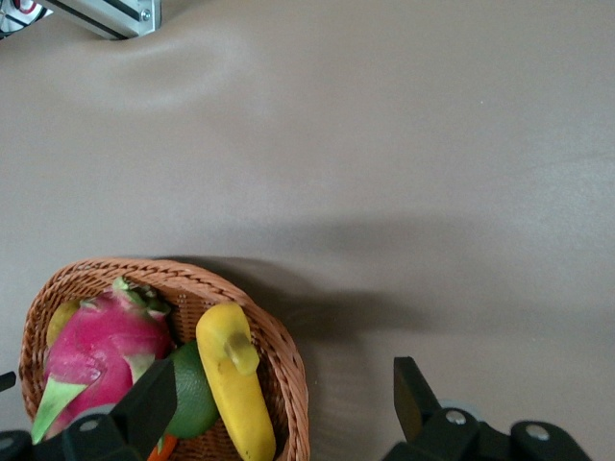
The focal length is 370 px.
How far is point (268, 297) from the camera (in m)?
0.355
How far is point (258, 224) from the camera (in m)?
0.357
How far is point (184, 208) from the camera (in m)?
0.391
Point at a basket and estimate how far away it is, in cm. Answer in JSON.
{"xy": [284, 381], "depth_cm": 27.7}
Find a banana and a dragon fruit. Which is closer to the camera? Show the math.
Banana: at (218, 340), depth ≈ 23.8 cm
Dragon fruit: at (116, 335), depth ≈ 31.8 cm
Compare the depths: 23.8 < 31.8
Closer to the camera: banana
